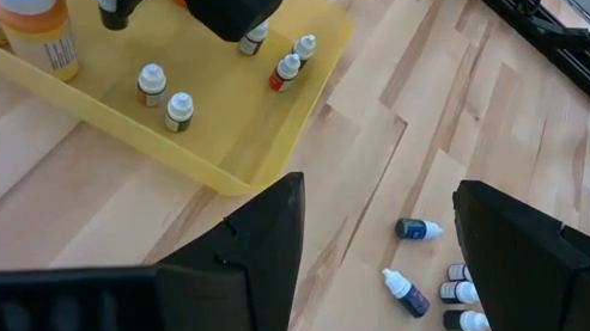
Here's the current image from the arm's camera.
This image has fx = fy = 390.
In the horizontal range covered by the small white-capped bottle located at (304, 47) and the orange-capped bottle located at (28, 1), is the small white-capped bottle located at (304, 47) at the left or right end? right
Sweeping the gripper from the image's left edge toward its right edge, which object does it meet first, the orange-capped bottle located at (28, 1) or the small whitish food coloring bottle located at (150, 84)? the orange-capped bottle
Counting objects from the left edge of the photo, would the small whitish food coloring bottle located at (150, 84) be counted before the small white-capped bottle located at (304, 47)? yes
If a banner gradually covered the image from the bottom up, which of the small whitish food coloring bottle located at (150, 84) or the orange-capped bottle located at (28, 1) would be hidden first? the small whitish food coloring bottle
